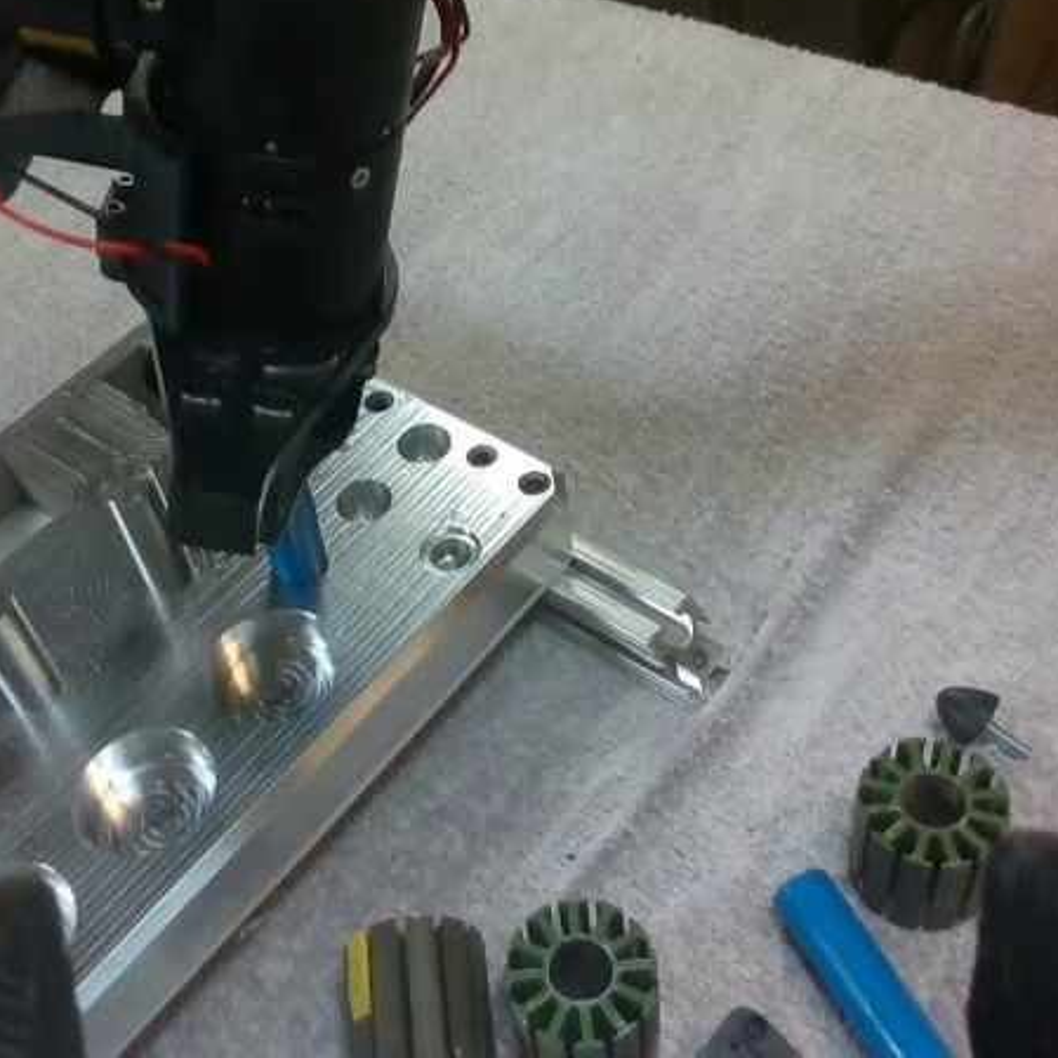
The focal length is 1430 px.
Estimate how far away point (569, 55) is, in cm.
69.4
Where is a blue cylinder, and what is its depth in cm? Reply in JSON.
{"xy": [823, 927], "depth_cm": 38.3}
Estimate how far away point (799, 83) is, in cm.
65.8
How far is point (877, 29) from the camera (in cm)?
110.0
